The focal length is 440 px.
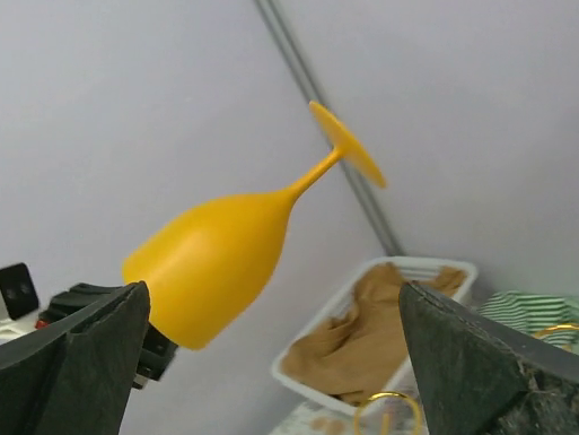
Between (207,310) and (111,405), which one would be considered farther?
(207,310)

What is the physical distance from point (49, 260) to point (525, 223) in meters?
0.72

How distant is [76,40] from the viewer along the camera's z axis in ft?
2.18

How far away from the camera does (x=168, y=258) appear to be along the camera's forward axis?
0.887 feet

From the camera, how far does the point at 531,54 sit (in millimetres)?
505

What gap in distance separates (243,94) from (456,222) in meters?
0.44

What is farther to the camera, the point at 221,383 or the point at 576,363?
the point at 221,383

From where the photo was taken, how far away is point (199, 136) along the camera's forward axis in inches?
30.11

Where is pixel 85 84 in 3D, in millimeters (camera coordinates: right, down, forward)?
(-314, -205, 676)

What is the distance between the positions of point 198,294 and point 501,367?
0.682 ft

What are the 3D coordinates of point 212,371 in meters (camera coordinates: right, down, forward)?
(-0.143, 0.286, 0.806)

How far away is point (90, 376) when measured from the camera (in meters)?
0.10

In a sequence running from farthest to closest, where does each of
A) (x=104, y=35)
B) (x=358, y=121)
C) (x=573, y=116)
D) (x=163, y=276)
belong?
1. (x=358, y=121)
2. (x=104, y=35)
3. (x=573, y=116)
4. (x=163, y=276)

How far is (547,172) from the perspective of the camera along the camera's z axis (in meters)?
0.58

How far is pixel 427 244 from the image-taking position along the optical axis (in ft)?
2.89

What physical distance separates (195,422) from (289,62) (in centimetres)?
68.6

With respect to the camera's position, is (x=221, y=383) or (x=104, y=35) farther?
(x=221, y=383)

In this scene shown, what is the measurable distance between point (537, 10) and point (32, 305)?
562 mm

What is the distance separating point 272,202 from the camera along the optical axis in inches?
11.27

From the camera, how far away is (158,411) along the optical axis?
763mm

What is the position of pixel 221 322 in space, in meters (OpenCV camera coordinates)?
(-0.044, 0.068, 0.282)

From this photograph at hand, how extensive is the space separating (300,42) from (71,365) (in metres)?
0.79

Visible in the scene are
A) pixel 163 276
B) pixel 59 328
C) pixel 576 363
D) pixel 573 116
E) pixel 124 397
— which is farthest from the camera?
pixel 573 116
